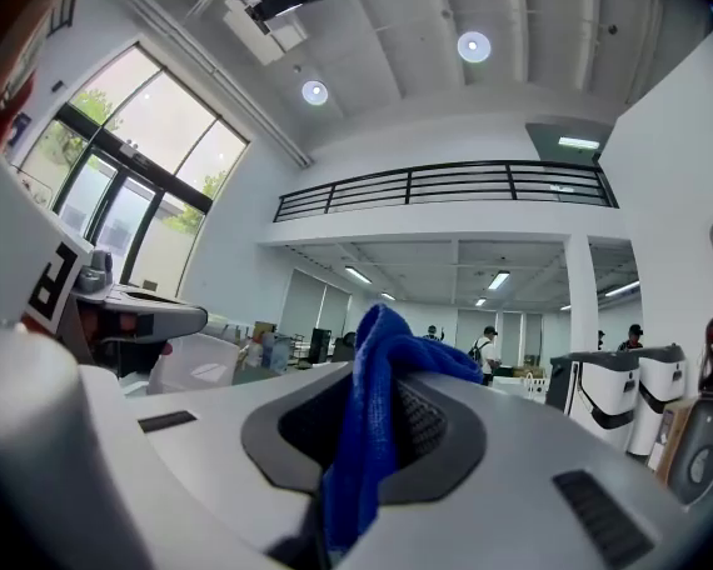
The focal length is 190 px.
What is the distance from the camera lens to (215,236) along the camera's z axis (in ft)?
10.74

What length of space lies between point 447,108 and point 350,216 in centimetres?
318.4

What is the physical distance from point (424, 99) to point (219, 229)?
17.092 feet

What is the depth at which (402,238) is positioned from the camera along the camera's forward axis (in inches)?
99.32

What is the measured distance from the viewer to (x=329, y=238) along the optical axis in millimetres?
3014

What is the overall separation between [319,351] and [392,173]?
494.4 centimetres

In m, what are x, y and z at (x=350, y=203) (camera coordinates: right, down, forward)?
(-0.115, -1.461, 3.187)

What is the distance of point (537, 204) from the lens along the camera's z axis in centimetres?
159.1

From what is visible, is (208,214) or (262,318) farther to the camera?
(262,318)

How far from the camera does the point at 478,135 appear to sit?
7.745ft

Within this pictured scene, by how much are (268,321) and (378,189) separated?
3.91 m

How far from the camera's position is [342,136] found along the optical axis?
3.85m

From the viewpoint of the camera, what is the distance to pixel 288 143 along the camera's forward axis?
383.2 centimetres

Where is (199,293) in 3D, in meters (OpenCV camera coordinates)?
(-3.015, 0.199, 3.105)

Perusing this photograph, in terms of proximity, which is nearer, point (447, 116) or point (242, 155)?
point (447, 116)

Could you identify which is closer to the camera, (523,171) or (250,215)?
(523,171)

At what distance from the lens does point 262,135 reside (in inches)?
140.30

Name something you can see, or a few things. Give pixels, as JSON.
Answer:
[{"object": "cloth", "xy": [374, 416]}]
